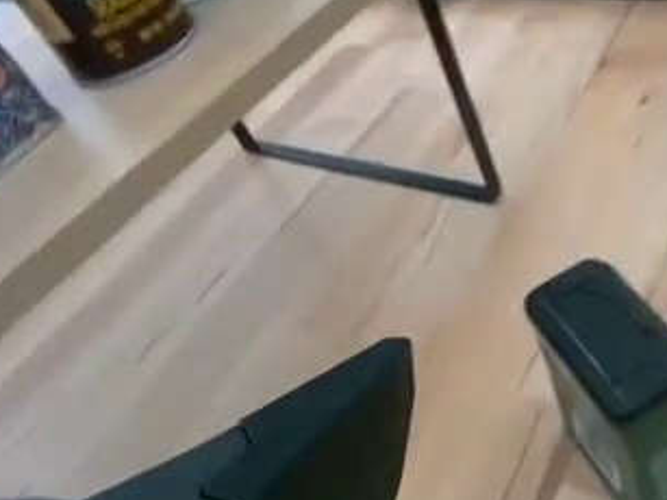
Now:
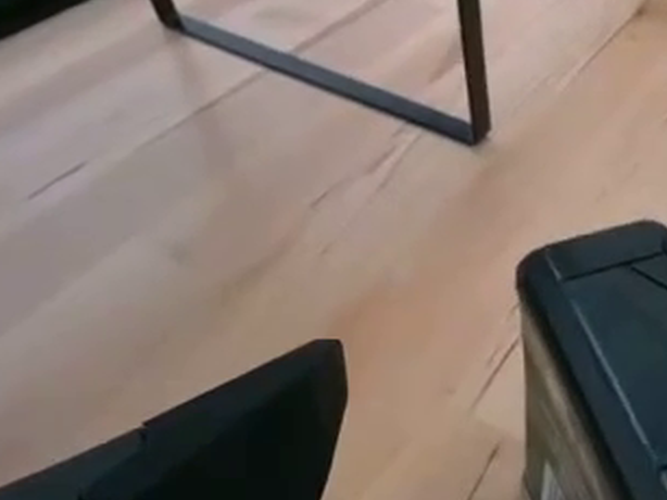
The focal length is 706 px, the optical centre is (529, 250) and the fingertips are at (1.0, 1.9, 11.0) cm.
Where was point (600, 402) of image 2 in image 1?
[579, 362]
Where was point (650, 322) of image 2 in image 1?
[599, 315]
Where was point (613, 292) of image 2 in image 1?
[577, 304]
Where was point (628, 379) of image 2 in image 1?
[591, 346]
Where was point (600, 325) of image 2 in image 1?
[573, 323]
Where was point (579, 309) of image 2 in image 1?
[559, 318]
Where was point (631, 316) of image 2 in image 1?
[588, 314]
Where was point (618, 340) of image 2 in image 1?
[583, 328]
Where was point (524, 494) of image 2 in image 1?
[564, 435]
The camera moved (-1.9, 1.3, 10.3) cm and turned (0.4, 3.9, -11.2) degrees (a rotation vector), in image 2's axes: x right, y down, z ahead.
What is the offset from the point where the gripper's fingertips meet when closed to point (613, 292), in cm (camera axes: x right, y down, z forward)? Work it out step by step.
Match in image 1: (577, 304)
Lens distortion: small
Without the rotation = (577, 304) rotated by (-0.4, -3.9, 11.2) degrees = (517, 312)
Disparity in x = 517 - 613 = -96 px
Pixels from centre = 517 - 529 = -12 px
Depth = (focal length * move right - pixels from centre * move ahead) / disparity = (706 * (-1.9) - (-12) * 10.3) / (-96) = (-1341.4 - (-123.6)) / (-96) = -1217.8 / (-96) = 12.7 cm
Right of the camera = (x - centre x) * depth / focal length = (613 - 529) * 12.7 / 706 = 1.5 cm
Down from the camera = (y - centre y) * depth / focal length = (292 - 250) * 12.7 / 706 = 0.8 cm
Offset = (right, down, depth) - fingertips = (1.5, 0.8, 12.7) - (1.0, 1.9, 11.0) = (0.5, -1.1, 1.7) cm
Between the fingers? no
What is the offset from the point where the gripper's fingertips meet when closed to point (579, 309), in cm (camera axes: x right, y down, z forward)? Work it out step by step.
Match in image 1: (559, 318)
Lens distortion: small
Without the rotation = (559, 318) rotated by (-0.4, -3.9, 11.2) degrees = (497, 323)
Disparity in x = 497 - 579 = -82 px
Pixels from centre = 497 - 529 = -32 px
Depth = (focal length * move right - pixels from centre * move ahead) / disparity = (706 * (-1.9) - (-32) * 10.3) / (-82) = (-1341.4 - (-329.6)) / (-82) = -1011.8 / (-82) = 12.3 cm
Right of the camera = (x - centre x) * depth / focal length = (579 - 529) * 12.3 / 706 = 0.9 cm
Down from the camera = (y - centre y) * depth / focal length = (309 - 250) * 12.3 / 706 = 1.0 cm
Offset = (right, down, depth) - fingertips = (0.9, 1.0, 12.3) - (1.0, 1.9, 11.0) = (-0.1, -0.9, 1.3) cm
Between the fingers? no
